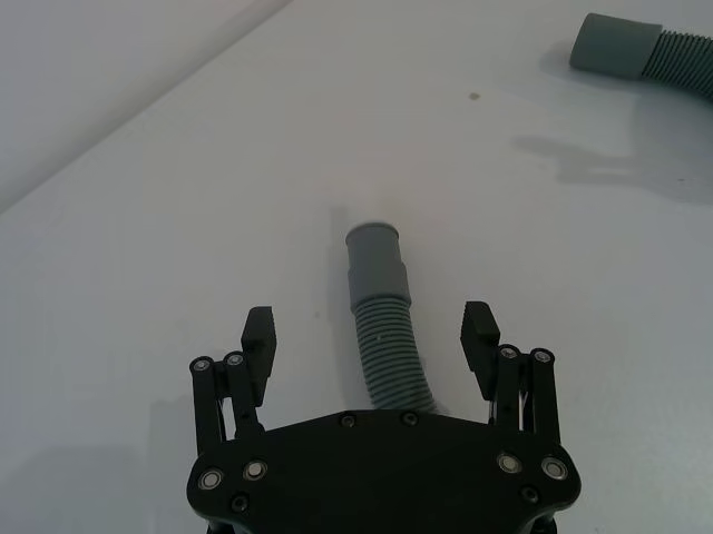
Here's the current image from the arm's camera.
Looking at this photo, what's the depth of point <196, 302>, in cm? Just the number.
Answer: 21.0
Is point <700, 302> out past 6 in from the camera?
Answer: yes
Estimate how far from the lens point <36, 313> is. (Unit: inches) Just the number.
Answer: 8.3
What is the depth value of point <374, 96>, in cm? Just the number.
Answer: 27.3
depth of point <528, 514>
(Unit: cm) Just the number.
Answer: 8.2
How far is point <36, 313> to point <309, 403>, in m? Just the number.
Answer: 0.142
